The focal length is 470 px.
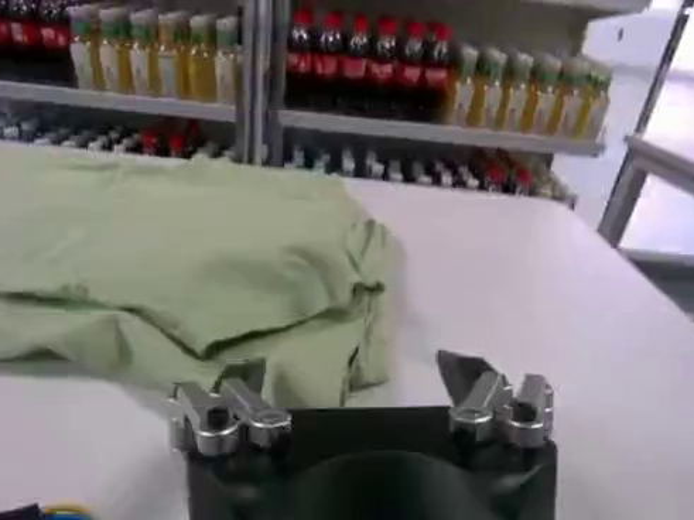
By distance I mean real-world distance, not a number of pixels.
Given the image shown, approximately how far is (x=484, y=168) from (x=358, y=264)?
1144 mm

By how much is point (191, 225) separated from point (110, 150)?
1111mm

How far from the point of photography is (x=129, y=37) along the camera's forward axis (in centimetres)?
120.7

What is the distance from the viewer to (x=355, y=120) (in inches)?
48.59

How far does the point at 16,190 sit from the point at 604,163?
1.985 metres

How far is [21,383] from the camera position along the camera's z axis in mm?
231

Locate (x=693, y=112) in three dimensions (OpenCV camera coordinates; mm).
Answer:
(1383, -589, 1868)

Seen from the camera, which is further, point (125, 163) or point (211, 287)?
point (125, 163)

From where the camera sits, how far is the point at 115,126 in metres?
1.475

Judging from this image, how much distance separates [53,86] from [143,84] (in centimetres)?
22.5

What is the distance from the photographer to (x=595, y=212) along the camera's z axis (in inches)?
76.79

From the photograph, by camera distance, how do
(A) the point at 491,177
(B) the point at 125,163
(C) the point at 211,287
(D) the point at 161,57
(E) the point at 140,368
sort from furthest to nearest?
(A) the point at 491,177, (D) the point at 161,57, (B) the point at 125,163, (C) the point at 211,287, (E) the point at 140,368

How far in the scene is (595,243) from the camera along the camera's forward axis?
48.3 centimetres

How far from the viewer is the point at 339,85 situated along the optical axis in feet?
4.074

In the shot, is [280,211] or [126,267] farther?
[280,211]

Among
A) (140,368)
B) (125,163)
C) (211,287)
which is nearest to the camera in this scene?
(140,368)

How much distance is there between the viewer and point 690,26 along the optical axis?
5.687ft

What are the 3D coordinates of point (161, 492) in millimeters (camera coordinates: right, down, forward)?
(-75, 94, 187)

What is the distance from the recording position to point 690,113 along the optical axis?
6.137ft

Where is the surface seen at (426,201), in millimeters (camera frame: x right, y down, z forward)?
(91, -67, 543)

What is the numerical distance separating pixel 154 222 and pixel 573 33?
1550mm

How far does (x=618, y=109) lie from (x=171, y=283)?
1.979 metres

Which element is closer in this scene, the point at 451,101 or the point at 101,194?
the point at 101,194
